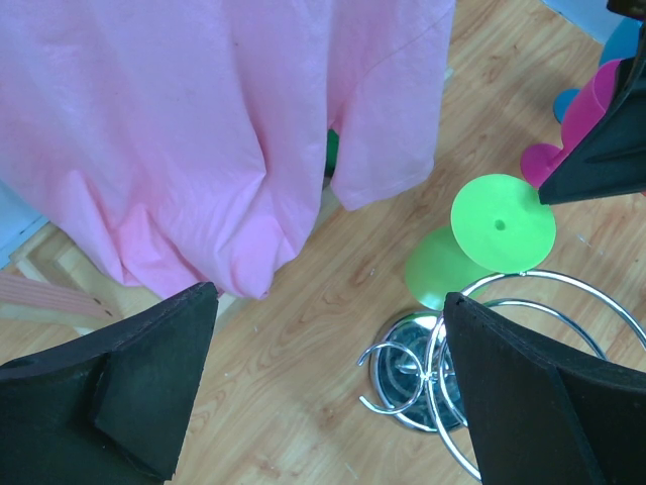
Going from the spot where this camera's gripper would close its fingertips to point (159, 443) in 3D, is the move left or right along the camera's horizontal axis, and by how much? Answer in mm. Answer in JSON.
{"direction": "left", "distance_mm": 44}

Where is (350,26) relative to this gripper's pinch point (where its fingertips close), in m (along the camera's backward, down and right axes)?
(-0.084, -0.149, 0.014)

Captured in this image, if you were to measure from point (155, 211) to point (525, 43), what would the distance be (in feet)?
1.994

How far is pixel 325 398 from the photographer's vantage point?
478mm

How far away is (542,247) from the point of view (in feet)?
0.911

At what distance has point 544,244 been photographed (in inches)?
10.95

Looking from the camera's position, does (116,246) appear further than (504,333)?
Yes

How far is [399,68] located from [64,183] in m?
0.386

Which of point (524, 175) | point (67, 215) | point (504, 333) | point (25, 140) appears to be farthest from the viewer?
point (524, 175)

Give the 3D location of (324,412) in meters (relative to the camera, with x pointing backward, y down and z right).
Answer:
(-0.474, 0.201, -0.006)

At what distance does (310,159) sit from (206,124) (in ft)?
0.291

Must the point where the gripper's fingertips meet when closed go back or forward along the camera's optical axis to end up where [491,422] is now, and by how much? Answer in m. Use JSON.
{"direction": "back", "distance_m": 0.046}

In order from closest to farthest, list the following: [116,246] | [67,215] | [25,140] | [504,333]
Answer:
[504,333]
[25,140]
[67,215]
[116,246]

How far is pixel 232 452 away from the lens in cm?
46.1

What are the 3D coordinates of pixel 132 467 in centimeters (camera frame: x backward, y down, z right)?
(-9.0, 5.1, -4.6)

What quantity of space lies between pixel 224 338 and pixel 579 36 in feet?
2.315

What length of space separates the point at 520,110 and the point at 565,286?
0.871 feet

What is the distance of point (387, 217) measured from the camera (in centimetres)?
53.8

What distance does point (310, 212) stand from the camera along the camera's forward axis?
0.395 meters

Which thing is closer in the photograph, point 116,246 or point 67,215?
point 67,215

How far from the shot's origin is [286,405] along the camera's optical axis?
0.475 metres

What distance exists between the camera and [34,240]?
0.471 metres

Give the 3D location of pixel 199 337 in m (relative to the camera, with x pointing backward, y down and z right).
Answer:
(-0.133, 0.031, -0.044)

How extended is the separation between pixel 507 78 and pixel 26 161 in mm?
632

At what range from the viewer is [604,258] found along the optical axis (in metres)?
0.526

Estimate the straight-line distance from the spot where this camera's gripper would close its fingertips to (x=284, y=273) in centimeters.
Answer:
37.3
